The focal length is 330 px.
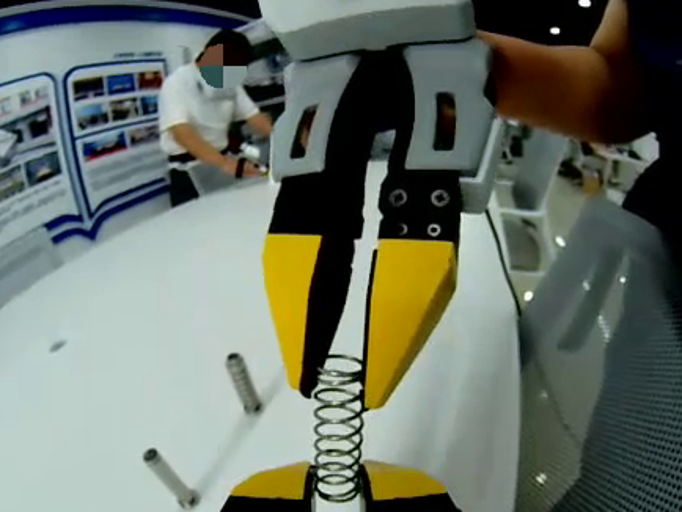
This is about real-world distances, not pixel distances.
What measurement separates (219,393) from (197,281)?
0.934 ft

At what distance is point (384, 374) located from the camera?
83 millimetres

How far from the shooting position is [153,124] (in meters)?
2.244

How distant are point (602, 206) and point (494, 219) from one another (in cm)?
42.5

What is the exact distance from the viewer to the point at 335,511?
0.164 metres

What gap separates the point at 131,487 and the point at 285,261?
0.238 m

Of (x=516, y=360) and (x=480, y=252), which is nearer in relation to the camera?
(x=516, y=360)

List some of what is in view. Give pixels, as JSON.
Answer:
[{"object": "spring", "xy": [337, 427]}]

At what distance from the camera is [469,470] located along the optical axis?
0.181 meters

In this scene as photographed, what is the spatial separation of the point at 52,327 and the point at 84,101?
7.013 ft

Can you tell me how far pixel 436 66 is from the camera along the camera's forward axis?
0.103 m

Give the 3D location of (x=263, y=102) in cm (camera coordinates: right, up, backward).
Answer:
(-58.4, 121.3, -236.0)

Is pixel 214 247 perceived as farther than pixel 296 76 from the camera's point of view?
Yes

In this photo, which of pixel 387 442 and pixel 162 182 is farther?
pixel 162 182

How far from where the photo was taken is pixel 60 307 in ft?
1.669

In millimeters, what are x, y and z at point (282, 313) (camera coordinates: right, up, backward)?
(-17, -17, -97)

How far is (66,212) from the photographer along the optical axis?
1657 millimetres

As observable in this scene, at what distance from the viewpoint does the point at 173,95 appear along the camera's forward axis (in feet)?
4.105
